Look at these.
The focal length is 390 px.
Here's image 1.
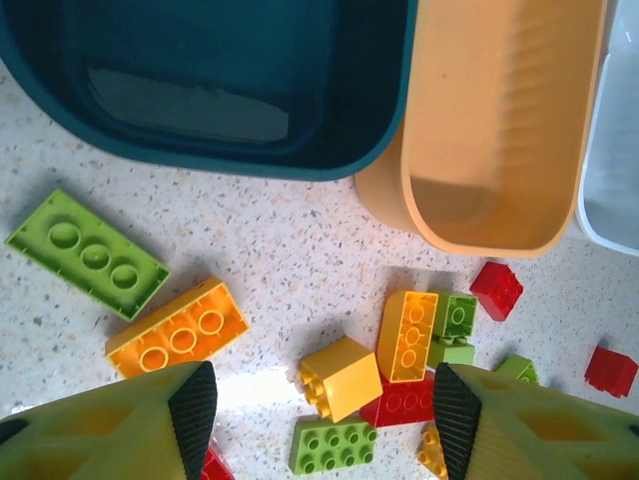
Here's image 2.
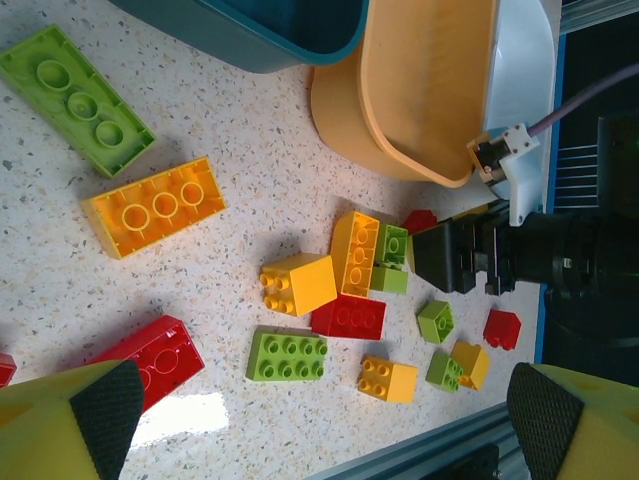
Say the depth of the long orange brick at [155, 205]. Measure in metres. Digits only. 0.198
